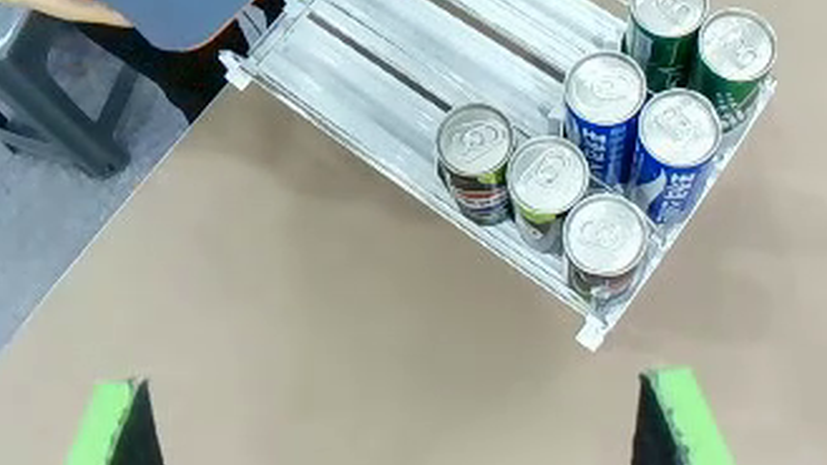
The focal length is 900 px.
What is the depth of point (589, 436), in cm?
60.7
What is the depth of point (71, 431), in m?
0.669
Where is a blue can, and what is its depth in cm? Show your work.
Pixel: (604, 91)
Endpoints: (565, 109), (636, 124)
Size in the image = √((636 − 565)² + (124 − 109)²) = 73 px
Physical size ≈ 4.5 cm
Distance from the camera = focal length × physical size / size in the image = 900 × 4.5 / 73 = 55.5 cm
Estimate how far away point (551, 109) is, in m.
0.700
